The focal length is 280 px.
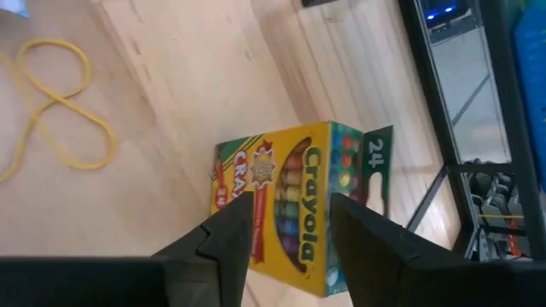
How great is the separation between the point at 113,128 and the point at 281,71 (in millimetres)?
139

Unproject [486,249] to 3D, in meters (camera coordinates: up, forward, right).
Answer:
(-0.176, 0.510, 0.403)

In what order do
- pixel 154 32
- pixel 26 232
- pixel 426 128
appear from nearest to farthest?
pixel 26 232, pixel 154 32, pixel 426 128

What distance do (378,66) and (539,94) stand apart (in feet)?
0.596

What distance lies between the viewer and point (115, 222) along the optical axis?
148mm

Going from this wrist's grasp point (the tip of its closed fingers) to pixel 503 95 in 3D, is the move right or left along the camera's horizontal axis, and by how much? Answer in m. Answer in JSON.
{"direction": "right", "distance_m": 0.147}

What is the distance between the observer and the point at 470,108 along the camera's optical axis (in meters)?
3.041

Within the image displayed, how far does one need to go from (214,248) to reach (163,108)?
128mm

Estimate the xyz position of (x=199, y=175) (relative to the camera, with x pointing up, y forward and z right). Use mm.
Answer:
(-13, 180, -47)

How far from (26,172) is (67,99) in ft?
0.130

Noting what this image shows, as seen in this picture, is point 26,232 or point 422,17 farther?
point 422,17

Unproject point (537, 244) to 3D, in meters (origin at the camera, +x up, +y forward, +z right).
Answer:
(-0.070, 0.215, 0.208)

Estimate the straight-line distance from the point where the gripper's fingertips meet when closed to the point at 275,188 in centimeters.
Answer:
2.6

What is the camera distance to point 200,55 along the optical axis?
186 millimetres

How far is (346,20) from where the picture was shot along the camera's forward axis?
0.987 ft

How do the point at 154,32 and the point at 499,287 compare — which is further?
the point at 154,32

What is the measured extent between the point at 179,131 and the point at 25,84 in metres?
0.076

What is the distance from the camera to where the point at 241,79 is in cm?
20.7

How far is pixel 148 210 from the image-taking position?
0.521ft

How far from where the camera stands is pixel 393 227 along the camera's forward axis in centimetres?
7.5

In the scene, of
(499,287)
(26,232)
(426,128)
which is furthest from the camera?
(426,128)

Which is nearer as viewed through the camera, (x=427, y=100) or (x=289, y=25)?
(x=289, y=25)

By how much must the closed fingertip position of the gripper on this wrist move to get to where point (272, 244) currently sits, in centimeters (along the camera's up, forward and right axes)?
(-2.3, 2.0, -1.0)

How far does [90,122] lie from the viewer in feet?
0.470

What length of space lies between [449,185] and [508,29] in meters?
0.348

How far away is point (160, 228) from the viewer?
162 millimetres

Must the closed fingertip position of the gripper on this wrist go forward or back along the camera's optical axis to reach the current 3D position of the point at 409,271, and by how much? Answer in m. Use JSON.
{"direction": "back", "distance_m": 0.051}
